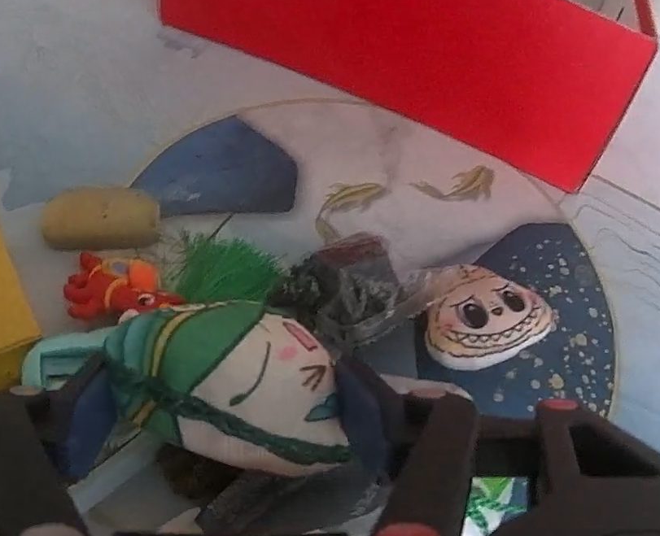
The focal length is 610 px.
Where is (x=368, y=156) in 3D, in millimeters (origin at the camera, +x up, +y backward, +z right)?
(59, -319, 21)

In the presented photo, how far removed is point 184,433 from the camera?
0.13 m

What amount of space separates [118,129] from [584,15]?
0.24 m

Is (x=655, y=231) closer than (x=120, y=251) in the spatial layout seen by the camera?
No

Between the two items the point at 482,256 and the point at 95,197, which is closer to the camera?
the point at 95,197

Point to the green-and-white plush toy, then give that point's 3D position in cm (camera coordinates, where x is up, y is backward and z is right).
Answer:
(246, 378), at (-2.4, -12.9, -1.8)

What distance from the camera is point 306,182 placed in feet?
0.98

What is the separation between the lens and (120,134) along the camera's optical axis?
29.5 cm

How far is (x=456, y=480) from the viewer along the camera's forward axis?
74 millimetres

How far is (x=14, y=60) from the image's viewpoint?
318 mm

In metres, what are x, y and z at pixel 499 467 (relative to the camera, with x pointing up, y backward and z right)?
(-0.033, -0.094, 0.029)

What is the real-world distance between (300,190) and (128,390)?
0.18 metres

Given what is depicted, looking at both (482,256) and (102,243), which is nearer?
(102,243)

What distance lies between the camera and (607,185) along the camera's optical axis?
349 millimetres

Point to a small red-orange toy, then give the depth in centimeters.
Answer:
(115, 293), 21.8 centimeters

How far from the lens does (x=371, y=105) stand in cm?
34.7

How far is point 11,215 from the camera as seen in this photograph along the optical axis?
0.825 ft

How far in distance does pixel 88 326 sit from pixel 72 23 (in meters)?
0.24

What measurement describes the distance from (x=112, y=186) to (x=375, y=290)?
13.8 cm
